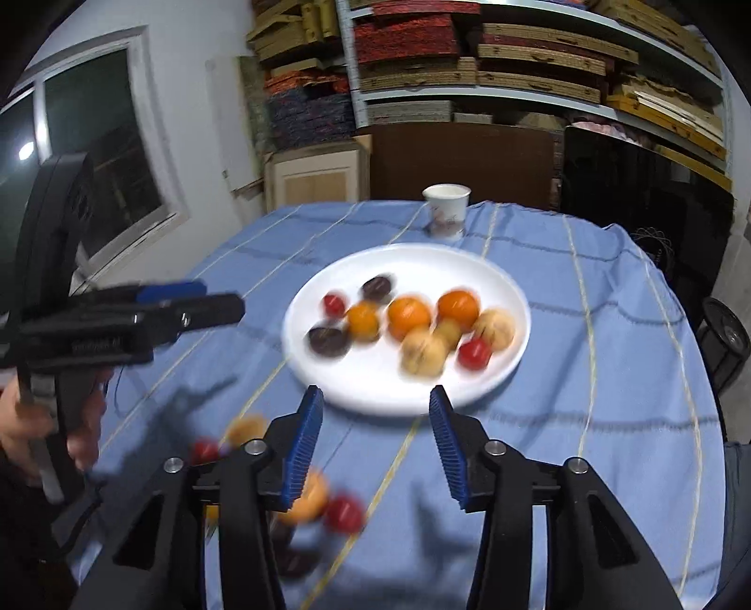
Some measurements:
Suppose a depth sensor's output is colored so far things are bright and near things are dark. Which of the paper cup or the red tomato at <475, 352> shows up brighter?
the paper cup
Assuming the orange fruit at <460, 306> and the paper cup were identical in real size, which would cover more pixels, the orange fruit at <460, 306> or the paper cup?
the orange fruit
